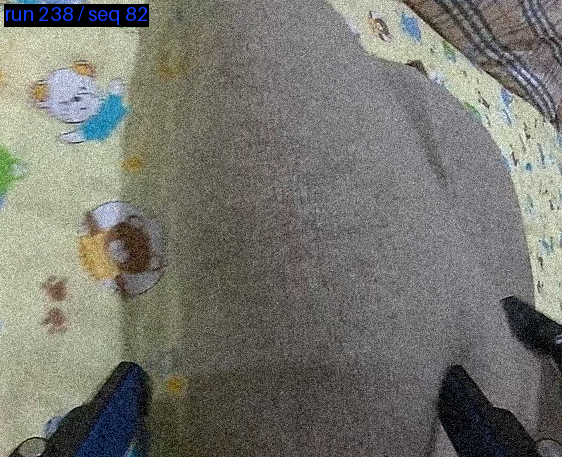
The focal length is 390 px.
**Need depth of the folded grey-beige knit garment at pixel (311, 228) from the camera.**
8.8 cm

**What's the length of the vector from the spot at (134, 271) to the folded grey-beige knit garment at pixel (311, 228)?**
5.9 cm

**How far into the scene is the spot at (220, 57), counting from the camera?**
10.6 cm

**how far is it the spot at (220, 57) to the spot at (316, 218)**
5.7 cm

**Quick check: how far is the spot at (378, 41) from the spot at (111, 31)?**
21.9 cm

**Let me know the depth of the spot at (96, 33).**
12.1 cm

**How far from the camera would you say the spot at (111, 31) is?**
12.6 cm

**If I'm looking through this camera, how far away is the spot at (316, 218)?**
8.9 cm

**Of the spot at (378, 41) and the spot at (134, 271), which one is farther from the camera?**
The spot at (378, 41)

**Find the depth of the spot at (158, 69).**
13.6 cm

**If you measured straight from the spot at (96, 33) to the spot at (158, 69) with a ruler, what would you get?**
3.0 cm

